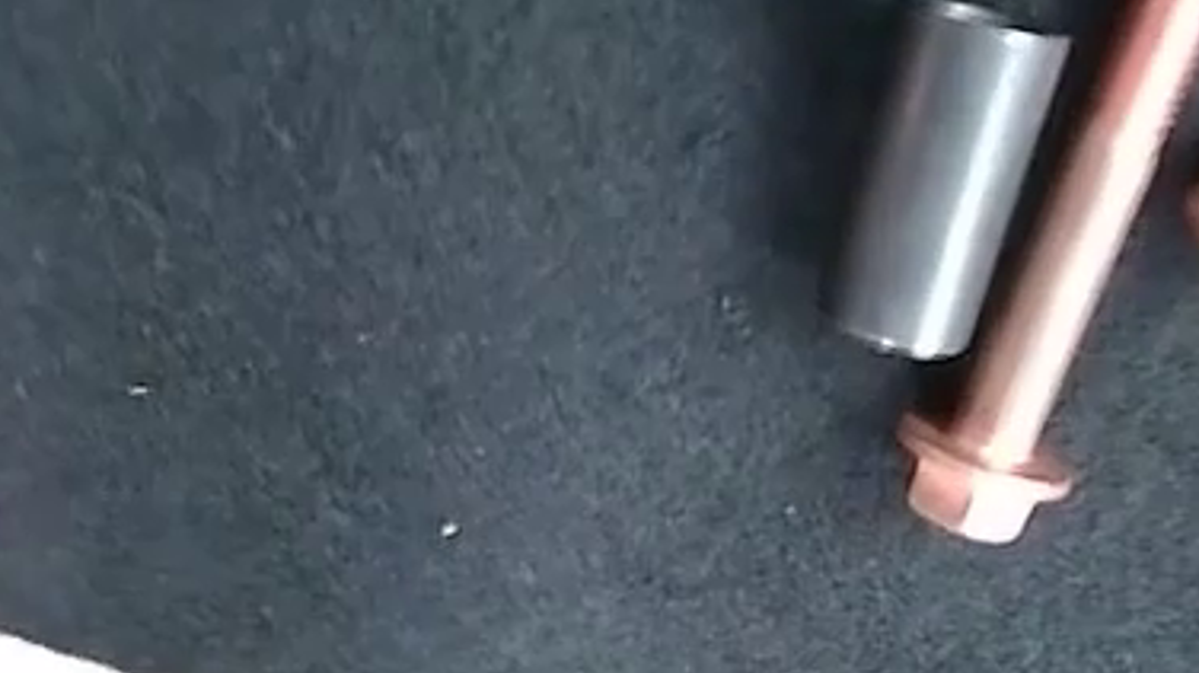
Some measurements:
- Which way should I slide the crop box to centre the dark table cloth located at (52, 167), right or left?
- left
- Moving the copper bolt located at (1098, 202) the greatest distance sideways to touch a side border, which border, left or right, would it touch?
- left
- Is the dark table cloth located at (52, 167) neither right of the centre nor in the exact middle of the photo?
- yes
